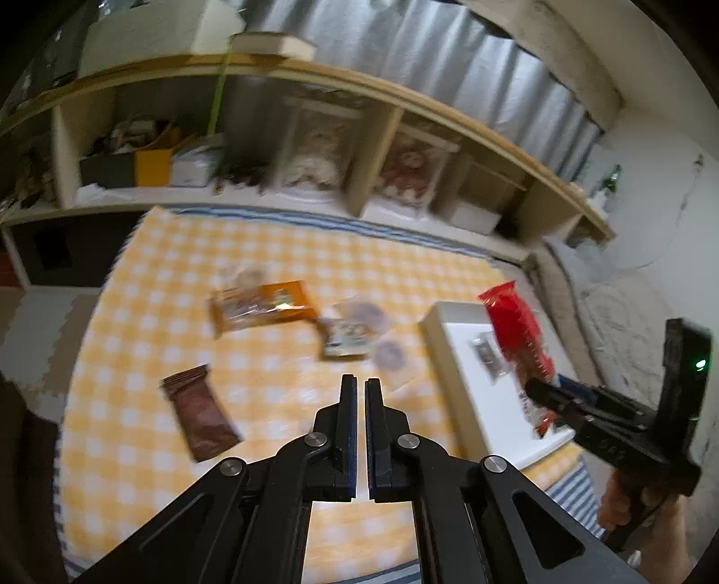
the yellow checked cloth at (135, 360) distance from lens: 22.9 centimeters.
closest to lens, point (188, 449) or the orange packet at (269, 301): Point (188, 449).
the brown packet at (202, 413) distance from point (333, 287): 25.6 centimeters.
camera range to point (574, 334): 56.9 centimeters.
